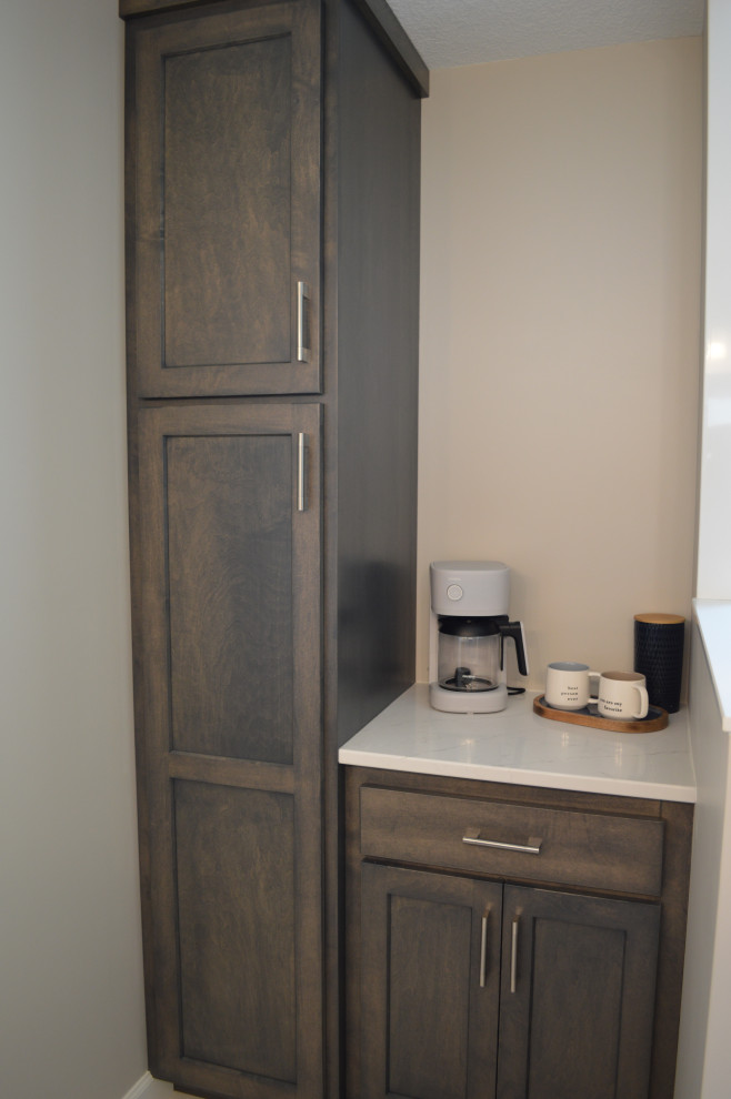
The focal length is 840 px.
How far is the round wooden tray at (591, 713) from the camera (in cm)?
180.3
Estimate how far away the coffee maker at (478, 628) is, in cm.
193.8
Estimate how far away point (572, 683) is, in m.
1.86
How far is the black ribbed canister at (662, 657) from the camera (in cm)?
189.3
